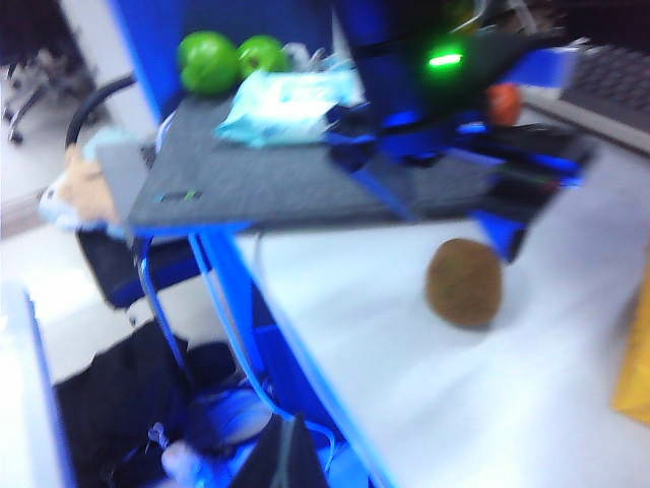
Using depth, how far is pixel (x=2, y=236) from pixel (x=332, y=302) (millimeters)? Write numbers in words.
two thousand seventy-six millimetres
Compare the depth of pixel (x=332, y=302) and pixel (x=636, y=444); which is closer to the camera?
pixel (x=636, y=444)
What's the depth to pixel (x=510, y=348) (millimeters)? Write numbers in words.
three hundred forty-seven millimetres
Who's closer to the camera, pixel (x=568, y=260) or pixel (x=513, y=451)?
pixel (x=513, y=451)
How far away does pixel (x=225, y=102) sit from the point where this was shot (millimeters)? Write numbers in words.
six hundred fifty-nine millimetres
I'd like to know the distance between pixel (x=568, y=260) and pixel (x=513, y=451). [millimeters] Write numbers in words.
one hundred eighty-eight millimetres
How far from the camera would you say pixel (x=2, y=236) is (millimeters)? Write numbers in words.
one thousand nine hundred forty-five millimetres
